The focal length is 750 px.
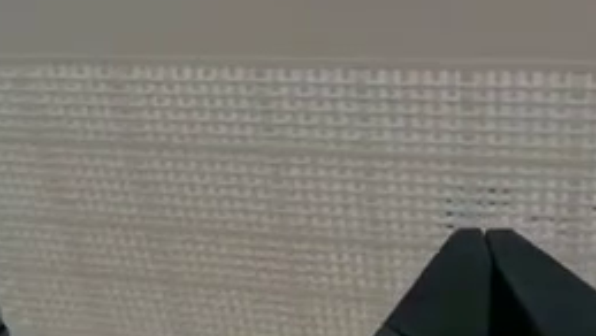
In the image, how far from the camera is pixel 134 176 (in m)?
0.23

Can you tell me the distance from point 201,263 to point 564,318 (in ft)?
0.56

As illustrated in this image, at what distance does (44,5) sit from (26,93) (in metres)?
0.03

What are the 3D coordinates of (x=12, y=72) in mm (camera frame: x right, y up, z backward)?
(-80, 28, -225)

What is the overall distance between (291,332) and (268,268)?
0.02m

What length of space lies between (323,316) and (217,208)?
0.149 feet

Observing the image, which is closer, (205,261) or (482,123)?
(482,123)

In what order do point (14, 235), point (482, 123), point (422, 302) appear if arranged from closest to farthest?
point (422, 302) → point (482, 123) → point (14, 235)

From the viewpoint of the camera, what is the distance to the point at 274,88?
0.652 feet

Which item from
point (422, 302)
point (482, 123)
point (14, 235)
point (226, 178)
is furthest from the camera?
point (14, 235)

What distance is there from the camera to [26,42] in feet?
0.72

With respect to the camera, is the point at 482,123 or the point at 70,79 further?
the point at 70,79

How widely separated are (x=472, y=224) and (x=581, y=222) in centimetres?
2.8

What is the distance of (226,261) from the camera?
23.2 cm

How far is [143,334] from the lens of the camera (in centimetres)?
25.8

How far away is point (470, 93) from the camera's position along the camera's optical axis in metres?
0.18

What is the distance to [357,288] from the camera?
0.22m

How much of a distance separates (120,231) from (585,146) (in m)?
0.14

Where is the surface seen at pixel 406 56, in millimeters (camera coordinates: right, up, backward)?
(27, 28, -181)

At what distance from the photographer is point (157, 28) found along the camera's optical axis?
203 millimetres

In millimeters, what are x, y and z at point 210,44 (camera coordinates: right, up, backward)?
(-22, 32, -199)

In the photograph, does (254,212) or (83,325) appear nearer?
(254,212)

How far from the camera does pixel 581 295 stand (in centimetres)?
7.9
